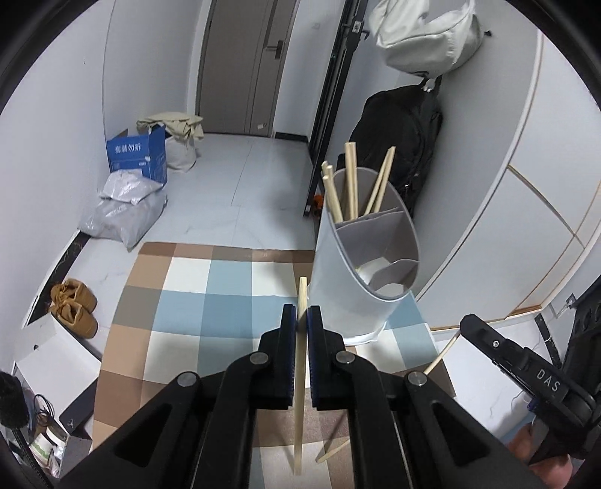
the surface at (322, 280) camera distance - 22.7 centimeters
the pale grey utensil holder seen at (349, 286) distance from lens - 19.7 centimeters
depth reading for the stored chopsticks seen at (351, 184) - 21.7 centimeters
the surface at (249, 219) z-depth - 111.6 centimeters
